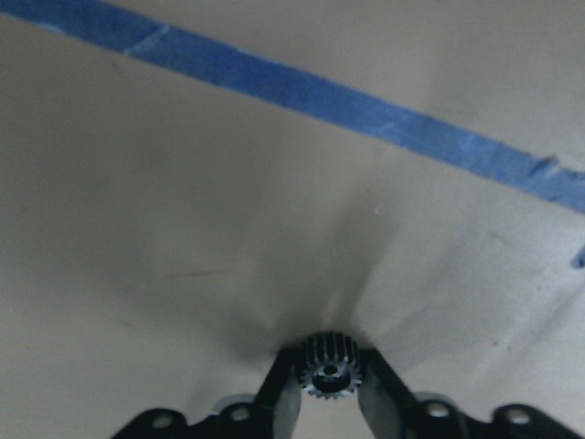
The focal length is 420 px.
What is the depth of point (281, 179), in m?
0.117
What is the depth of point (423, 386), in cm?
16.0
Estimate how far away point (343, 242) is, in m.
0.128
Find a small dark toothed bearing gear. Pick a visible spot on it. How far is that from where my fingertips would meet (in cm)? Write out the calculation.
Where the fingertips would meet: at (327, 373), depth ≈ 16.0 cm
Small dark toothed bearing gear: at (330, 374), depth ≈ 14.4 cm
Ahead = object depth − fingertip depth = 14.4 − 16.0 = -1.6 cm
Right of the fingertips ≈ 0.0 cm
Down from the fingertips ≈ -0.6 cm
Straight-line distance = √(ahead² + right² + down²) = √((-1.6)² + 0.0² + (-0.6)²) = 1.7 cm
